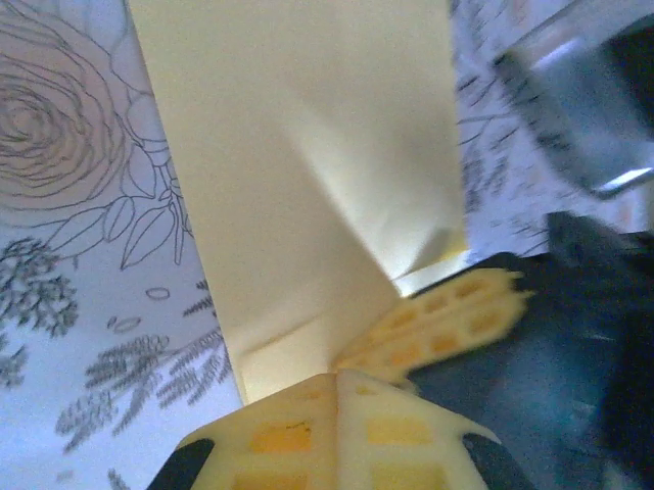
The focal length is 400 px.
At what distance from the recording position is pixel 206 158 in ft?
0.328

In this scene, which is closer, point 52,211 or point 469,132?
point 52,211

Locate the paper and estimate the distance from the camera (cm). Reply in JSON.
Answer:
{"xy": [307, 154], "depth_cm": 11.4}

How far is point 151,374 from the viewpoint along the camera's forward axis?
0.103m

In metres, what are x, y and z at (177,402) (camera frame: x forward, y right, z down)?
(0.108, -0.042, 0.043)

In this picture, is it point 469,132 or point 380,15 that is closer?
point 380,15

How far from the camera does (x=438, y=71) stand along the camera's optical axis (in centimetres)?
13.4

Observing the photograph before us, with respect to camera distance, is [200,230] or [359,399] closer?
[359,399]

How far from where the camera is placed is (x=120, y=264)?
9.4 cm

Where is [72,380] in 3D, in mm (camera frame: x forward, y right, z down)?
(93, -61, 32)

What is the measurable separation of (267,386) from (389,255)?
2.29 inches

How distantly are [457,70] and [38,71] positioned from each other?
12.1 centimetres

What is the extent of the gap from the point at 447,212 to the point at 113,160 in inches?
4.31

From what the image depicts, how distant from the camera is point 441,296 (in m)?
0.128

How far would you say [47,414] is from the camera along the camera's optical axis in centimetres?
9.2

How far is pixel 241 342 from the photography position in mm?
114

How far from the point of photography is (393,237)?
0.137 metres
